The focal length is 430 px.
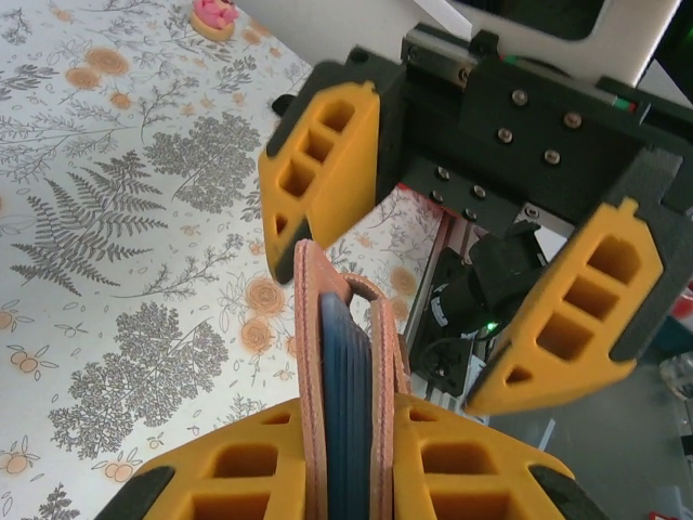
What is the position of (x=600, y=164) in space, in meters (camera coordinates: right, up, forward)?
(0.076, 0.028, 0.125)

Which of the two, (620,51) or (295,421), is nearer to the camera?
(295,421)

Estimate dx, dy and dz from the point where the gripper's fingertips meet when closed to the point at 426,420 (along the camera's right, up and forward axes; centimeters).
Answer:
(1.4, 0.5, -1.5)

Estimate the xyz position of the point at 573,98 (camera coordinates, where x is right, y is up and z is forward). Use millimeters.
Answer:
(66, 46, 120)

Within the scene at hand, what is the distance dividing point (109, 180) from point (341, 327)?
0.384 metres

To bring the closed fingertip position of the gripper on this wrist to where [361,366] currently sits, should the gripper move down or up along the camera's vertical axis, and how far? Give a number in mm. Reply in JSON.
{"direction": "up", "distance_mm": 18}

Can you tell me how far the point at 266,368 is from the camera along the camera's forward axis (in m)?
0.369

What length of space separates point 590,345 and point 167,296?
327 mm

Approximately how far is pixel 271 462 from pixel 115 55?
1.705 feet

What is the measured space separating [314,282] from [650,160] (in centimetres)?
9.5

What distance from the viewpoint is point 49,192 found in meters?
0.348

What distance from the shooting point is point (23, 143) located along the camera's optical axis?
1.172 ft

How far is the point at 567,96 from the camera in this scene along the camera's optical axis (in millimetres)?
120

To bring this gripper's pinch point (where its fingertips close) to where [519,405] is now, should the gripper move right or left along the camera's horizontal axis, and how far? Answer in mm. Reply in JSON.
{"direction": "right", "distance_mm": 43}

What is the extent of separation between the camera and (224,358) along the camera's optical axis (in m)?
0.354

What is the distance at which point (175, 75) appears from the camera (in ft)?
1.607

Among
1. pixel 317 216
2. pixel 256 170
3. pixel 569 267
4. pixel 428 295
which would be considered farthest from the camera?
pixel 428 295

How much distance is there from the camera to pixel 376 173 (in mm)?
159

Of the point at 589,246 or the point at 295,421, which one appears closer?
the point at 295,421

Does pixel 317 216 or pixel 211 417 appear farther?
pixel 211 417

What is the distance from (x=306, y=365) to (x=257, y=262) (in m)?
0.361

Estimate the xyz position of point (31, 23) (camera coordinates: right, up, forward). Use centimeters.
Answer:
(-31.0, 23.7, 42.3)

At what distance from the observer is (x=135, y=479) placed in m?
0.060

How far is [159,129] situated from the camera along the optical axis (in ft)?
1.439

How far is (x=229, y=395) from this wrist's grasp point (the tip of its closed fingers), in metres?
0.274

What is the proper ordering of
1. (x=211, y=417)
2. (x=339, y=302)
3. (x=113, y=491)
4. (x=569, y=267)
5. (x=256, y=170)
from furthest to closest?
(x=256, y=170), (x=211, y=417), (x=113, y=491), (x=569, y=267), (x=339, y=302)

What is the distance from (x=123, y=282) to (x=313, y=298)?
32.1cm
